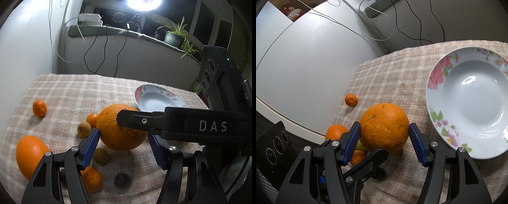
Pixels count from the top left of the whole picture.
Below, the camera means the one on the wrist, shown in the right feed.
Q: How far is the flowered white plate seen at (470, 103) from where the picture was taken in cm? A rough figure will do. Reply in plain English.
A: Roughly 11 cm from the viewpoint.
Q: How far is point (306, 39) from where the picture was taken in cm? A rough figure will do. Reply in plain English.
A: Roughly 26 cm from the viewpoint.
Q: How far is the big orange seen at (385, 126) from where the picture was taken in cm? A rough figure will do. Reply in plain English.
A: Roughly 11 cm from the viewpoint.
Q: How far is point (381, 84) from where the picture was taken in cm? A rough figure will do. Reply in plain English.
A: Roughly 26 cm from the viewpoint.
